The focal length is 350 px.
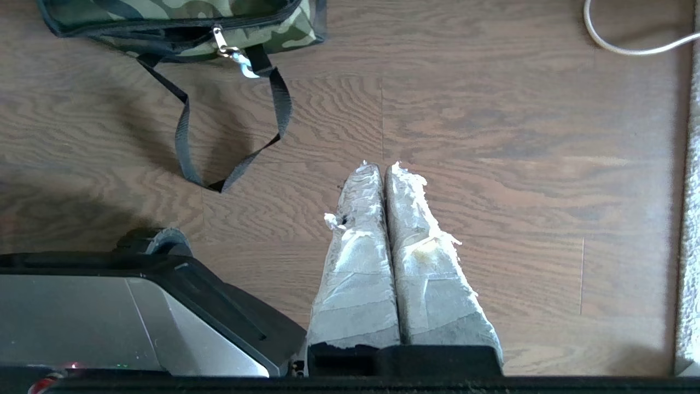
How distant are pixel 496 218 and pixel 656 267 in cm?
27.3

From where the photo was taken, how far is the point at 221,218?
59.9 cm

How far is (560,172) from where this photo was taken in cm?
55.2

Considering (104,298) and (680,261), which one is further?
(680,261)

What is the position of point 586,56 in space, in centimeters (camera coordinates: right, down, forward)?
(35.9, -22.1, 53.2)

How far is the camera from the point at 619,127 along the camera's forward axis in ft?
1.77

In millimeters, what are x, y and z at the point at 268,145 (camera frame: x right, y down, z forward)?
(-133, -88, 564)

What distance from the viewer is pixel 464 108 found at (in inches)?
21.71

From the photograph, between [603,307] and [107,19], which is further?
[603,307]

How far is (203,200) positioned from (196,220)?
1.47 inches

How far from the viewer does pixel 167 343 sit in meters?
0.35

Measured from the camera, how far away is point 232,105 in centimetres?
57.5

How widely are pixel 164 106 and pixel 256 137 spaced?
0.16 meters

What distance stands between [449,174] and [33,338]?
56.1 cm

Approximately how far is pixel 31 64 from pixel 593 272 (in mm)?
996

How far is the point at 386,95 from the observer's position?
0.56 m

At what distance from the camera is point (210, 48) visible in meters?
0.44

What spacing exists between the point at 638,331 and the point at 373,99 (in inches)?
22.93

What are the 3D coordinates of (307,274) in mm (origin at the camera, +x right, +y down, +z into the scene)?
(-75, 125, 600)

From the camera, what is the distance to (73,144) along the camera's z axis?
60.0cm
